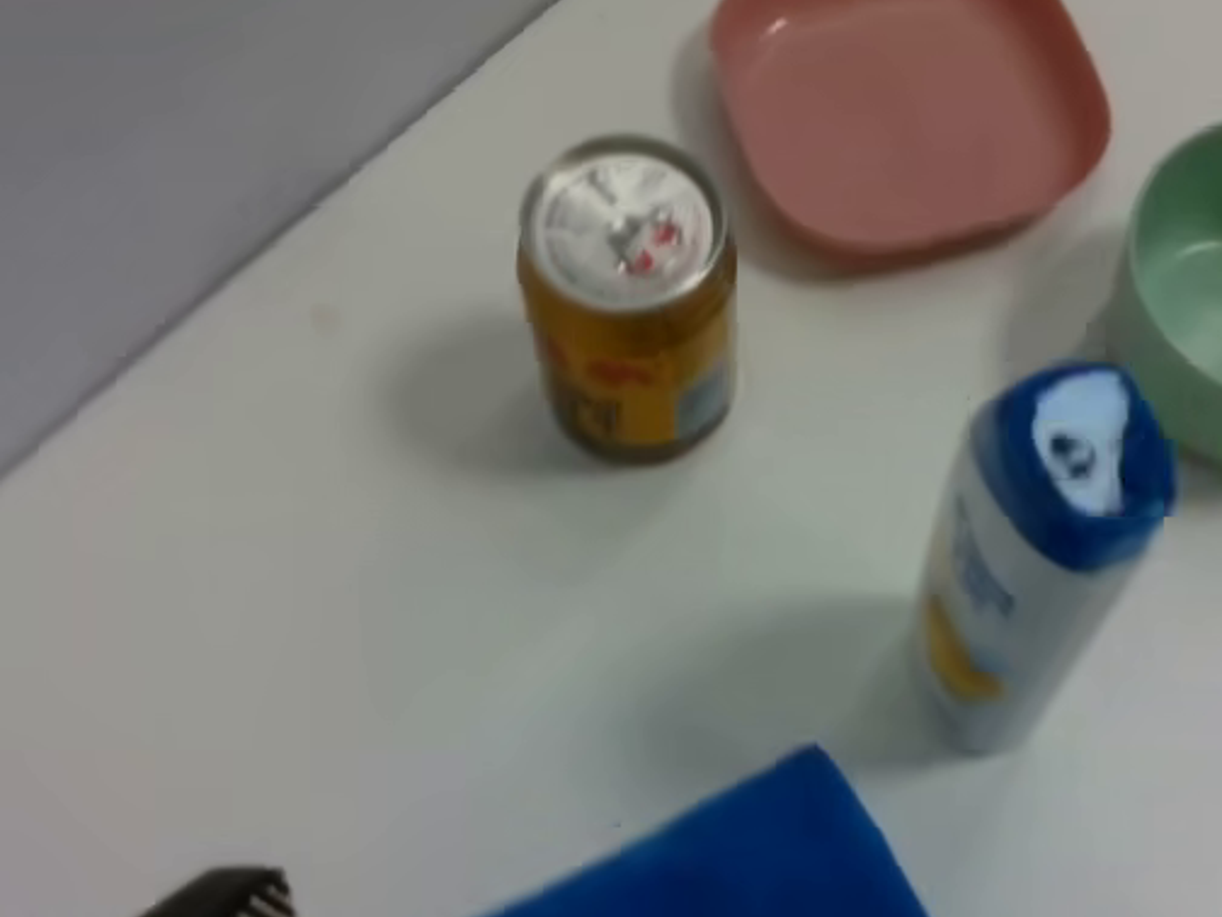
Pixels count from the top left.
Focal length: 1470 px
1. real length of the can? I need it in cm. Reply in plain English.
The span of the can along its longest direction is 10.8cm.
2. Range to the pink plate? I need it in cm. Reply in plain English.
Relative to the camera, the pink plate sits at a depth of 57.6cm.
3. Does the can measure wider than 9.6cm across?
No.
4. Can you tell me whether the white bottle or the can is closer to the camera? Reply in plain English.
Between the can and the white bottle, the nearer to the camera turns out to be the white bottle.
